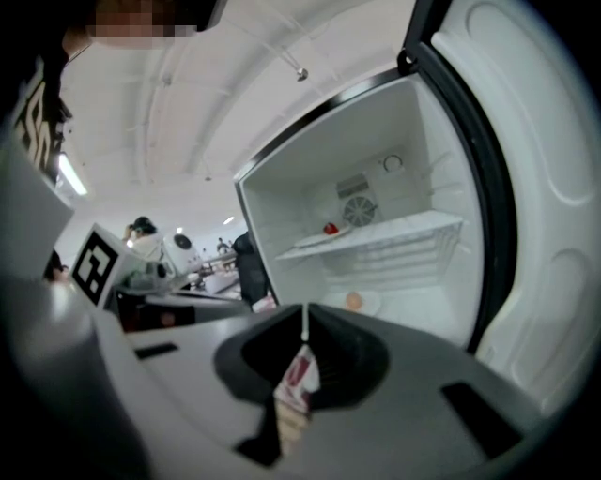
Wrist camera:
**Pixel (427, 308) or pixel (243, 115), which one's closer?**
Pixel (427, 308)

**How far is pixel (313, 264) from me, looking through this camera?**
About 0.44 metres

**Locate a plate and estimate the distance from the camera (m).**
(368, 303), 0.35 metres

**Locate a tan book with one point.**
I'd need a view that shows the tan book, and this one doesn't.

